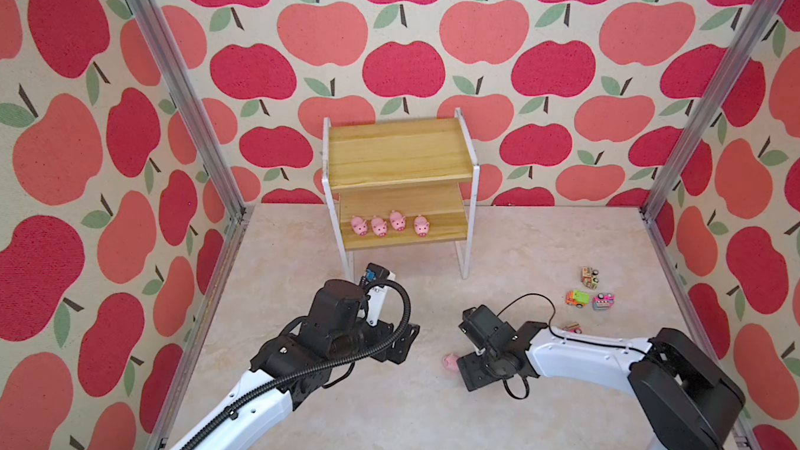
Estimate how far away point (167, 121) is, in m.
0.946
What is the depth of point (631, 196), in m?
1.238
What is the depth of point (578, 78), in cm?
99.3
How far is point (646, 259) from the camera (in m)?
1.124
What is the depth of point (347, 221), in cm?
97.4
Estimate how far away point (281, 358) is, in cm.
54.2
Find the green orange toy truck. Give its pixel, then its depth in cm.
(578, 299), 101.4 cm
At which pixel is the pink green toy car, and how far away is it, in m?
(601, 303), 1.008 m
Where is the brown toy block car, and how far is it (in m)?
(590, 277), 1.056 m
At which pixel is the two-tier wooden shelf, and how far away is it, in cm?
(407, 182), 81.7 cm
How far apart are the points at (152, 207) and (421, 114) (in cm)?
62.9
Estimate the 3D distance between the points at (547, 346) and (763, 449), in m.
0.616
